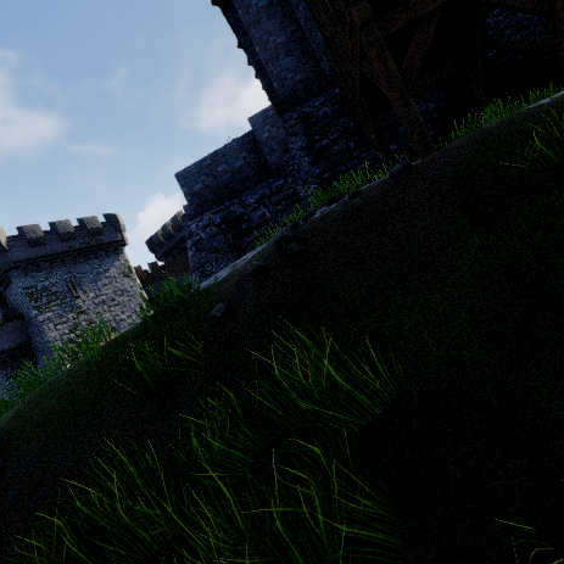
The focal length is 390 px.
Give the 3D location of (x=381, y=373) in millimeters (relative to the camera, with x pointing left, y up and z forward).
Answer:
(-705, -633, 2690)

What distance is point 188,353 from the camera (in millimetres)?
4371

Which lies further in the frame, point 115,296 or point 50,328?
point 115,296

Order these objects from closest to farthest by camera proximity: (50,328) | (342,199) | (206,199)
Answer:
(342,199)
(206,199)
(50,328)

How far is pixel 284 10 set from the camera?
1412 cm

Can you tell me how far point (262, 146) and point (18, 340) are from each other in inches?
1176

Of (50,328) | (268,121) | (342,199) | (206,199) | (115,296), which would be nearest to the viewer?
(342,199)

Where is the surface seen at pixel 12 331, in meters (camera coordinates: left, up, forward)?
(21.71, -3.99, 32.77)

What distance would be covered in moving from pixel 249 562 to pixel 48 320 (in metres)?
36.9

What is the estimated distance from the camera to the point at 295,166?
13.0 meters

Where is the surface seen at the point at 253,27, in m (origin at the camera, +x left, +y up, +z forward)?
(0.99, 9.37, 14.38)

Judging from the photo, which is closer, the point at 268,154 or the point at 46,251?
the point at 268,154

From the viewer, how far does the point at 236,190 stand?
14.0 meters

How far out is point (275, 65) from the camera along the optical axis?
1430 centimetres

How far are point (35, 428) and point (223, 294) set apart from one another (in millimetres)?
2551

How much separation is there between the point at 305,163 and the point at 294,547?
12276 mm

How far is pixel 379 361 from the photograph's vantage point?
2.79 m

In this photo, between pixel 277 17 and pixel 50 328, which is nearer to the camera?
pixel 277 17

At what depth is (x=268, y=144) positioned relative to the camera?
44.0ft

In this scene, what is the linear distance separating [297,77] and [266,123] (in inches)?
95.7

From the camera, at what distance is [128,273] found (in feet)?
130

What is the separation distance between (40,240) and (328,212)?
36.4m

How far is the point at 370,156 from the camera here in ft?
41.8
